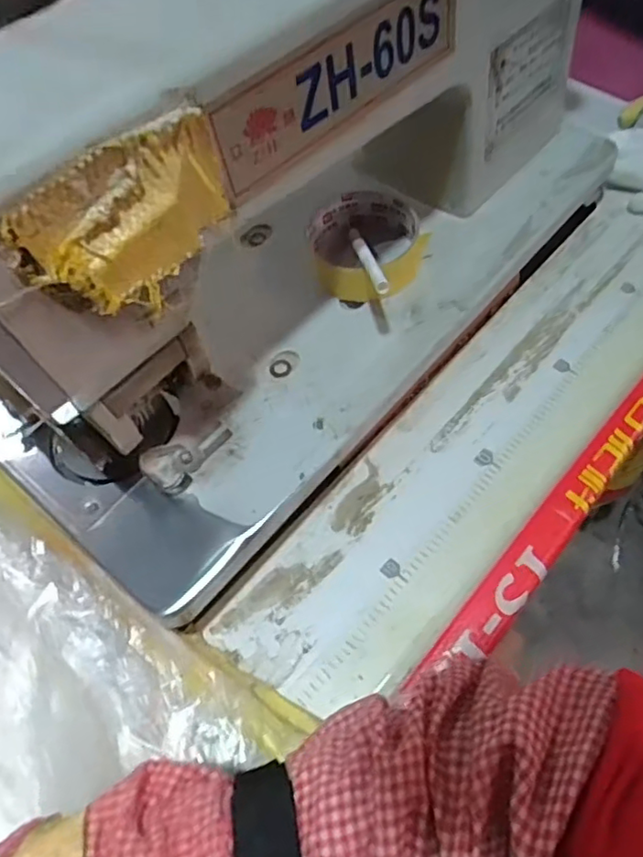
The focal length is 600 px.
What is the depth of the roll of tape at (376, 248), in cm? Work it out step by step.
Edges: (308, 238), (429, 238)
True span ≈ 8.7 cm
Apparent span = 429 - 308 = 121 px
Distance from the camera = focal length × true span / apparent span = 600 × 8.7 / 121 = 43.1 cm
